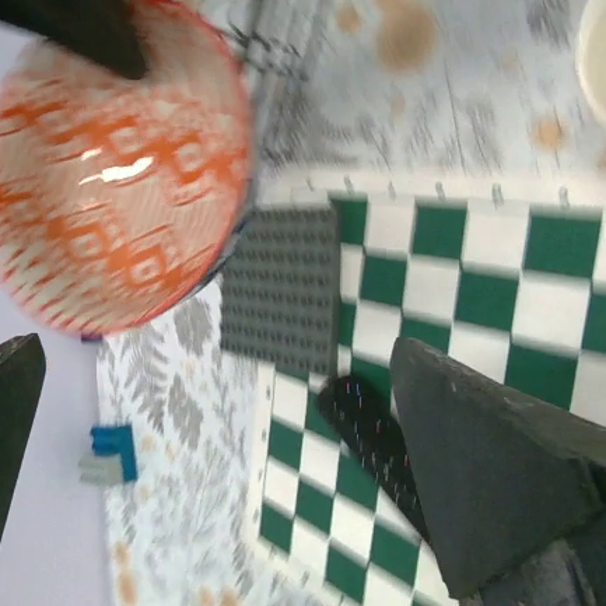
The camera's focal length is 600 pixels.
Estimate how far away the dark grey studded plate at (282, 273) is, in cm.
47.5
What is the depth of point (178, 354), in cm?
60.5
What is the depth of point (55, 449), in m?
0.715
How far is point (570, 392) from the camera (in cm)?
32.0
